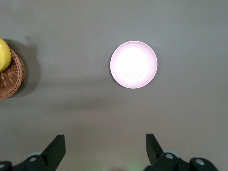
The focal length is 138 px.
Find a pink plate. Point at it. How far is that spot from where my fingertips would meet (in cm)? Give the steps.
Where the fingertips would meet: at (105, 136), depth ≈ 16.4 cm
Pink plate: at (133, 64), depth ≈ 58.7 cm
Forward = object depth - fingertip depth = 58.7 - 16.4 = 42.3 cm
Right of the fingertips ≈ 9.1 cm
Down from the fingertips ≈ -15.1 cm
Distance = sqrt(forward^2 + right^2 + down^2) = sqrt(42.3^2 + 9.1^2 + (-15.1)^2) = 45.8 cm
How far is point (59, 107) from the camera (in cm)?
62.9
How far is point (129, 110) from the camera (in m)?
0.63
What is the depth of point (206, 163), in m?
0.09
